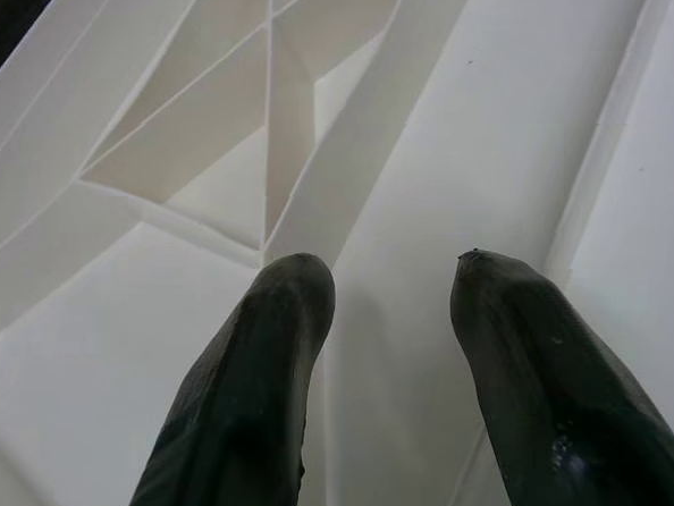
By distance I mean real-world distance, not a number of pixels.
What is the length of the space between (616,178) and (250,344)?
113 millimetres

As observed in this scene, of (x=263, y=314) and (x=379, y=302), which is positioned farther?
(x=379, y=302)

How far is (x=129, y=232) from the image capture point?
0.195m

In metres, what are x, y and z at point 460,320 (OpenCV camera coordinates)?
(0.025, 0.013, 0.091)

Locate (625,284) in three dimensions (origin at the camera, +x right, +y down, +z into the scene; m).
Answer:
(0.074, 0.008, 0.116)

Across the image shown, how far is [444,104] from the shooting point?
16.2cm

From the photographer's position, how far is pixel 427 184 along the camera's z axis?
0.151 m

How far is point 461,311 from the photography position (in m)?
0.091

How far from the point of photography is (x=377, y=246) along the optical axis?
0.485 feet

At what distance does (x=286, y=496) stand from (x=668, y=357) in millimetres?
96

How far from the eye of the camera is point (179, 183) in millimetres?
192

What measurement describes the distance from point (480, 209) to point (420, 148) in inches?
1.28

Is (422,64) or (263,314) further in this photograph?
(422,64)

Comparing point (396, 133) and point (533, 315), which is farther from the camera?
point (396, 133)

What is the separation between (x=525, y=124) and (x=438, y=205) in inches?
1.58

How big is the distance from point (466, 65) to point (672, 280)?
99 mm

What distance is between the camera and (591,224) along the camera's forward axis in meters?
0.123

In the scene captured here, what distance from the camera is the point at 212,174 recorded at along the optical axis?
190mm

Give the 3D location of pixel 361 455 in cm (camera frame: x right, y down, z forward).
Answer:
(0.6, 5.3, 12.0)

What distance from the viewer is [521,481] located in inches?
2.54

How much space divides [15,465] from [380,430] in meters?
0.140
